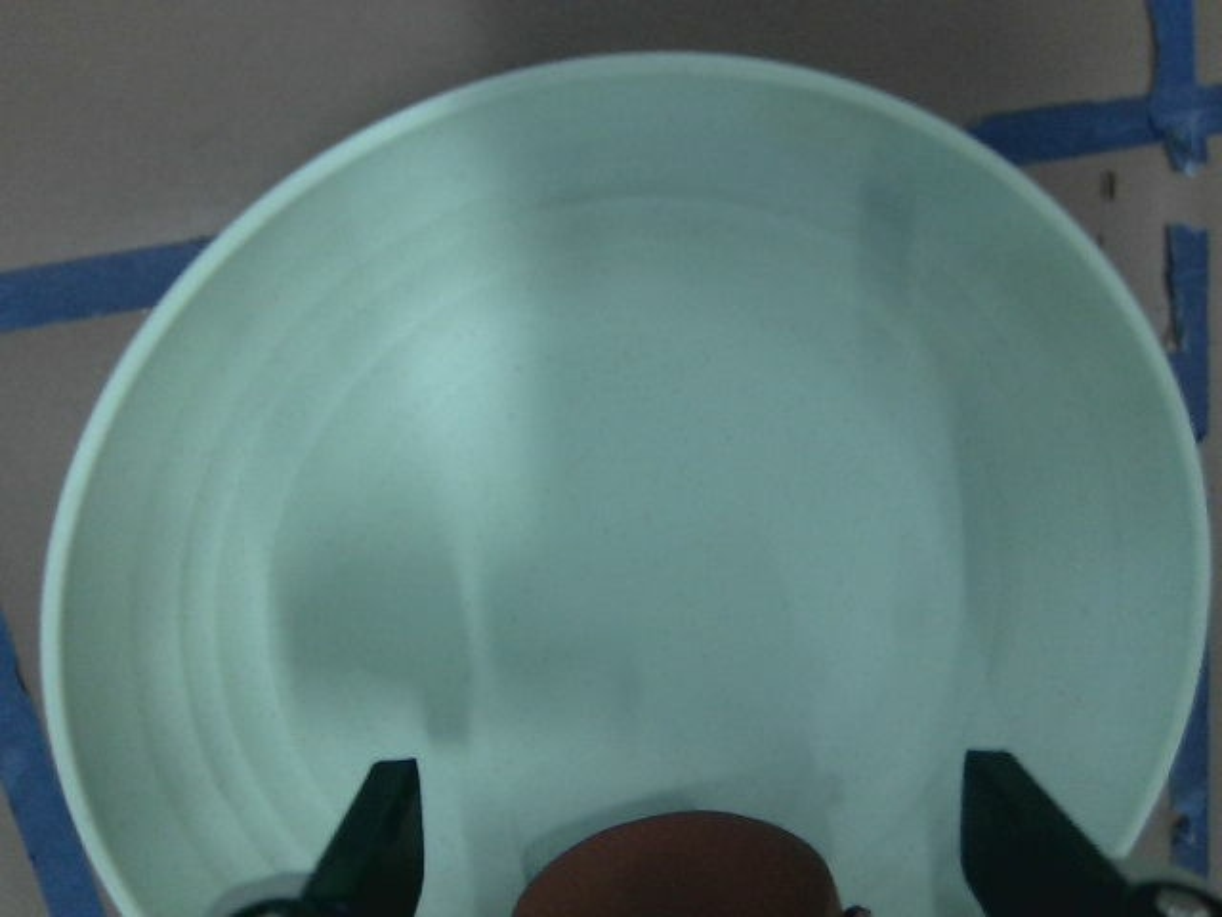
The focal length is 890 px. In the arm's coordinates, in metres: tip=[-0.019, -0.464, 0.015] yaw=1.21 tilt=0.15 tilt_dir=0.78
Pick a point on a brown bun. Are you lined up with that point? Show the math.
Brown bun: pixel (676, 874)
Where the gripper would land: (664, 728)
Error right in the image ≈ -0.001 m
Error up in the image ≈ -0.021 m
Image right, in the arm's axes = (cos(yaw), sin(yaw)) = (cos(1.21), sin(1.21)) = (0.353, 0.936)
Image up, in the arm's axes = (-sin(yaw), cos(yaw)) = (-0.936, 0.353)
Move = error right × image right + error up × image up = -0.001 × (0.353, 0.936) + (-0.021) × (-0.936, 0.353) = (0.019, -0.008) m
Target = tip + move = (-0.019, -0.464) + (0.019, -0.008) = (0.000, -0.472) m
Distance to move = √(0.019² + (-0.008)²) = 0.021 m
Lined up (within 0.02 m)? 0.021 ≥ 0.02, so no
